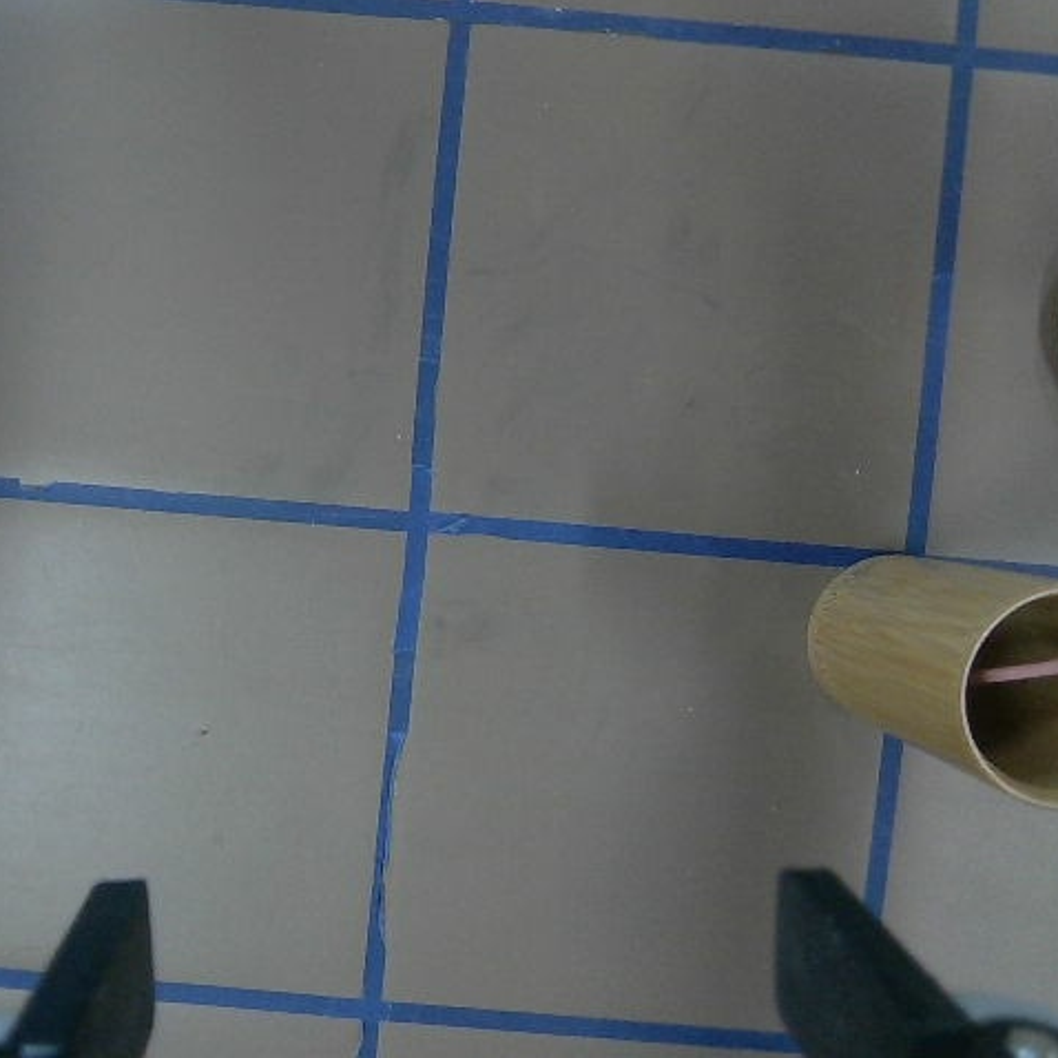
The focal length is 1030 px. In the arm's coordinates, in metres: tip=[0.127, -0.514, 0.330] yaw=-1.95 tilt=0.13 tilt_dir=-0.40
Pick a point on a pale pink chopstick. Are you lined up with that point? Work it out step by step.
Pale pink chopstick: at (1019, 671)
Spot straight below the gripper: (407, 658)
Error right in the image ≈ 0.244 m
Error up in the image ≈ -0.001 m
Image right, in the arm's axes = (cos(yaw), sin(yaw)) = (cos(-1.95), sin(-1.95)) = (-0.370, -0.929)
Image up, in the arm's axes = (-sin(yaw), cos(yaw)) = (0.929, -0.370)
Move = error right × image right + error up × image up = 0.244 × (-0.370, -0.929) + (-0.001) × (0.929, -0.370) = (-0.091, -0.226) m
Target = tip + move = (0.127, -0.514) + (-0.091, -0.226) = (0.036, -0.740) m
Length of the move = √((-0.091)² + (-0.226)²) = 0.244 m
Lined up (within 0.02 m)? 0.244 ≥ 0.02, so no
